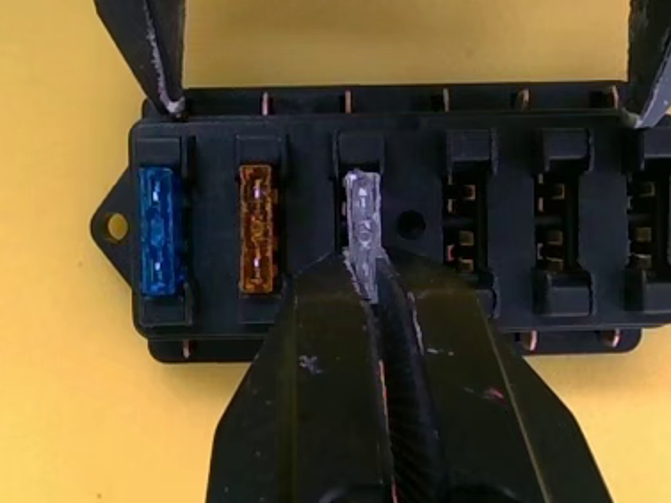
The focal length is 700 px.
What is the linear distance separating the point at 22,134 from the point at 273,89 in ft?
0.17

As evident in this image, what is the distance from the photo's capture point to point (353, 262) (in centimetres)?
10.2

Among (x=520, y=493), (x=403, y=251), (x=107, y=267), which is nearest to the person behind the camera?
(x=520, y=493)

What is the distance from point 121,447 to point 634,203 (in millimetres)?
102

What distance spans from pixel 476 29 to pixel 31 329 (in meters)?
0.11

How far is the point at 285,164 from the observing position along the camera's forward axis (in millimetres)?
113

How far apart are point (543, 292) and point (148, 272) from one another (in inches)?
2.48

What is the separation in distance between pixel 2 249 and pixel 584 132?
10.9 centimetres

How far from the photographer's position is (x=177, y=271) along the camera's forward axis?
112mm

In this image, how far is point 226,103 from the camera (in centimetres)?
12.5

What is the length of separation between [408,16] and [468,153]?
4.4 centimetres

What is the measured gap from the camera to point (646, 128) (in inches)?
4.44

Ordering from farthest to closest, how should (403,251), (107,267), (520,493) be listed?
(107,267) > (403,251) > (520,493)

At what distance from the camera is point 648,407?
0.14 m

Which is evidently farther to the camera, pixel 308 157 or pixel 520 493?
pixel 308 157

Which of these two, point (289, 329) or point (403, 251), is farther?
point (403, 251)

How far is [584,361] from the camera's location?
139 mm

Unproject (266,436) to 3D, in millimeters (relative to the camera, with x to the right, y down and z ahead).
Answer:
(-6, 16, 63)

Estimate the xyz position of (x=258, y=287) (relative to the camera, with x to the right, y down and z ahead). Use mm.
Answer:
(-12, 6, 112)

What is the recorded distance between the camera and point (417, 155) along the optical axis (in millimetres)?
115

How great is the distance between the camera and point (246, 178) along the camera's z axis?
11.1cm

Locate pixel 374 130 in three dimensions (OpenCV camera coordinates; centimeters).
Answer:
(0.6, -2.0, 11.5)
